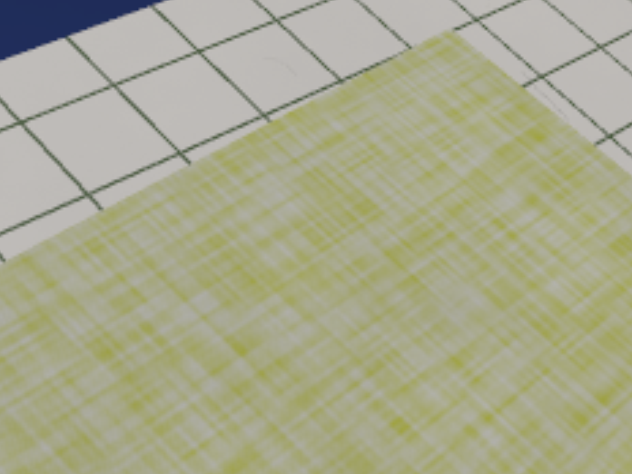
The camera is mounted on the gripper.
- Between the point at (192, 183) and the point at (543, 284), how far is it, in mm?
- About 95 mm.
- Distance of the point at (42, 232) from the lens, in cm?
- The point at (42, 232) sits about 33.4 cm away.
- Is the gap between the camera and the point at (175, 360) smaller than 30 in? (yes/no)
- yes
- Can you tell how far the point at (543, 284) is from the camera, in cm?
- Looks like 35.5 cm.
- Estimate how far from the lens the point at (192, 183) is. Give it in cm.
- The point at (192, 183) sits about 35.4 cm away.
